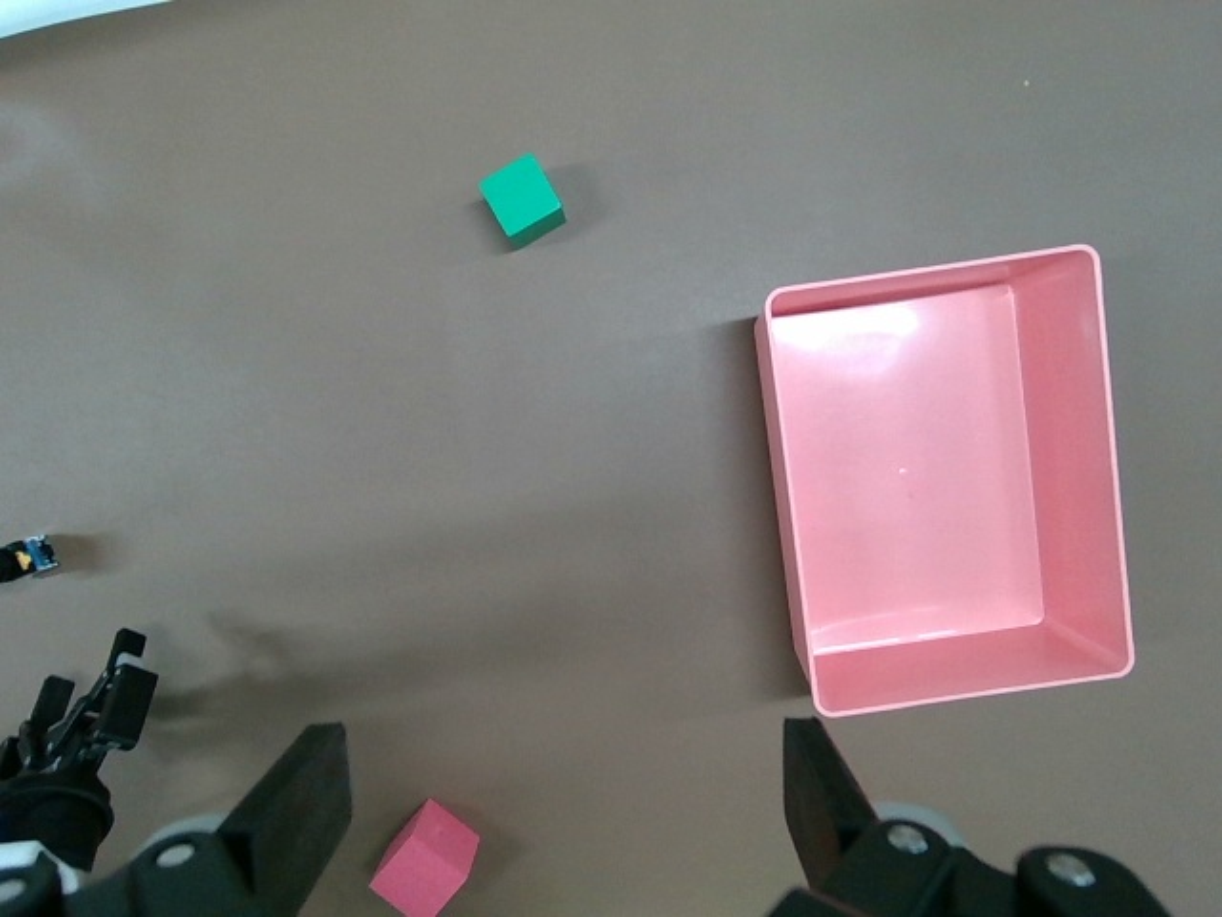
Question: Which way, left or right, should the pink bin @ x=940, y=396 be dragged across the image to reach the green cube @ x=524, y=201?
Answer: Left

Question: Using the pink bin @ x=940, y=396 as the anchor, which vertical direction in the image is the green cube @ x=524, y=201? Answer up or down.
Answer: Up

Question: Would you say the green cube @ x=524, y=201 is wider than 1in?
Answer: Yes

